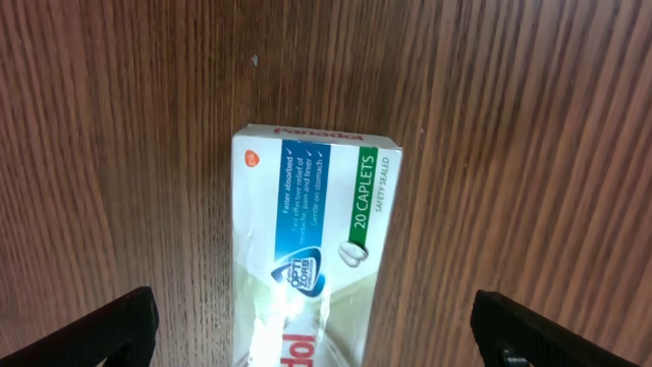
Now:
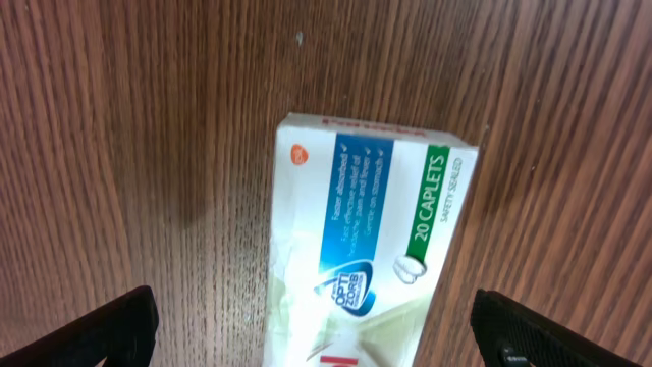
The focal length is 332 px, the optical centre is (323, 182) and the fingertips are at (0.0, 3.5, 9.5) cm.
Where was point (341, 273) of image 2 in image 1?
[293, 259]
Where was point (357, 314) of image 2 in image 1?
[310, 295]
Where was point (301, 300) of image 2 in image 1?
[261, 284]
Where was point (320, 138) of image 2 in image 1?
[268, 144]
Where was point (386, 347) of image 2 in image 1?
[339, 324]
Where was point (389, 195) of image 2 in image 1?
[330, 190]
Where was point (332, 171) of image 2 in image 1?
[280, 172]
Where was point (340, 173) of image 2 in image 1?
[287, 173]
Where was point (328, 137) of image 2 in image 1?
[275, 143]
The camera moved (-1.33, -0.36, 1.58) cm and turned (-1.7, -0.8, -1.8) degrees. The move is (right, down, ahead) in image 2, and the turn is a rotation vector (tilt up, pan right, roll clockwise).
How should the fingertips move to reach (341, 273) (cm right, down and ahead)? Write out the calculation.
In image 1: (293, 259)
Lens distortion: small
Corrected for the turn = (293, 259) rotated by (1.7, 0.8, 1.8) degrees = (296, 248)
Parallax in x = 296 - 341 = -45 px
Pixels from centre = 296 - 323 = -27 px
Depth = (focal length * move right - pixels from centre * move ahead) / parallax = (332 * (-1.33) - (-27) * 1.58) / (-45) = (-441.56 - (-42.66)) / (-45) = -398.9 / (-45) = 8.9 cm
Right of the camera = (x - centre x) * depth / focal length = (341 - 323) * 8.9 / 332 = 0.5 cm
Down from the camera = (y - centre y) * depth / focal length = (273 - 182) * 8.9 / 332 = 2.4 cm
From the fingertips = (right, down, depth) - fingertips = (0.5, 2.4, 8.9) - (0.0, 3.5, 9.5) = (0.5, -1.1, -0.6) cm
Between the fingers? maybe
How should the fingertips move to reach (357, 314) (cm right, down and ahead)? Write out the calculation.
In image 1: (310, 295)
Lens distortion: small
Corrected for the turn = (310, 295) rotated by (1.7, 0.8, 1.8) degrees = (311, 284)
Parallax in x = 311 - 357 = -46 px
Pixels from centre = 311 - 323 = -12 px
Depth = (focal length * move right - pixels from centre * move ahead) / parallax = (332 * (-1.33) - (-12) * 1.58) / (-46) = (-441.56 - (-18.96)) / (-46) = -422.6 / (-46) = 9.2 cm
Right of the camera = (x - centre x) * depth / focal length = (357 - 323) * 9.2 / 332 = 0.9 cm
Down from the camera = (y - centre y) * depth / focal length = (314 - 182) * 9.2 / 332 = 3.7 cm
From the fingertips = (right, down, depth) - fingertips = (0.9, 3.7, 9.2) - (0.0, 3.5, 9.5) = (0.9, 0.2, -0.3) cm
Between the fingers? yes
